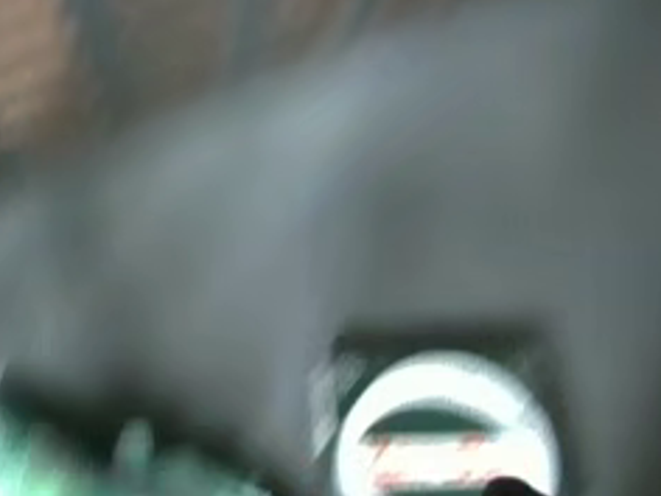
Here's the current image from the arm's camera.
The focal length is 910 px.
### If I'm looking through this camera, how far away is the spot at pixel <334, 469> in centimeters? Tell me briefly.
Approximately 28 centimeters.

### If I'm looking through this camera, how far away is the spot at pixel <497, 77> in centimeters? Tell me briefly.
Approximately 31 centimeters.

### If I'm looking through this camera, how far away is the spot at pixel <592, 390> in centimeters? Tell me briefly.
Approximately 31 centimeters.

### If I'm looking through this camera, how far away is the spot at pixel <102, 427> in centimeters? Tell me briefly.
Approximately 28 centimeters.

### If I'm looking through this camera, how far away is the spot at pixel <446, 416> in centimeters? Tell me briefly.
Approximately 28 centimeters.

